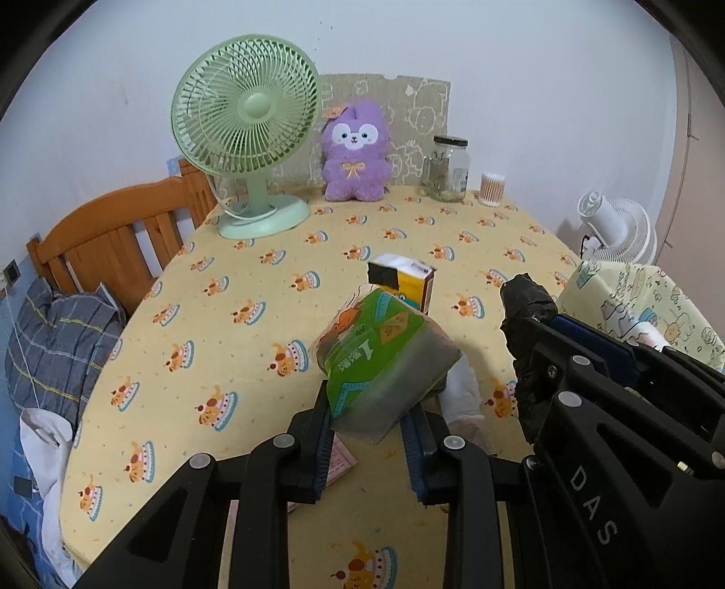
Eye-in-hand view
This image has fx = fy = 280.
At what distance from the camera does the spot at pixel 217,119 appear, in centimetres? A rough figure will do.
about 24 centimetres
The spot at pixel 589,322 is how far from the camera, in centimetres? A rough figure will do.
about 16 centimetres
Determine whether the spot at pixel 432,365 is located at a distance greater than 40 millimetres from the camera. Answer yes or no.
yes
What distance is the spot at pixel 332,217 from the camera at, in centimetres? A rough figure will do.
about 46 centimetres
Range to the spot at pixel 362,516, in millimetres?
about 139 millimetres
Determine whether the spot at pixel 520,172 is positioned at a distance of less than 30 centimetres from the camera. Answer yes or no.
no
